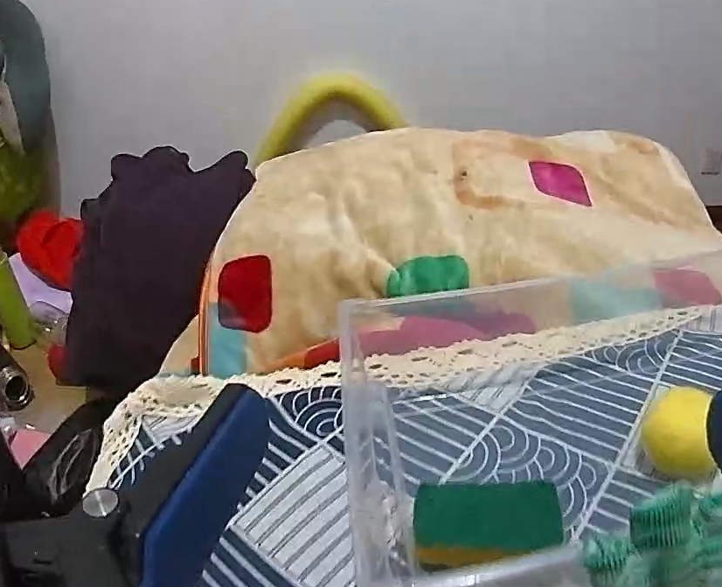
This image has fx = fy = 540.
the green knitted cloth near column 673, row 583/the beige quilt near column 454, row 215 farther from lens:
the beige quilt
the spot at pixel column 465, row 44/the blue patterned tablecloth near column 262, row 574 farther from lens:
the spot at pixel column 465, row 44
the spot at pixel column 456, row 302/the yellow felt ball near column 677, row 431 farther from lens:
the spot at pixel column 456, row 302
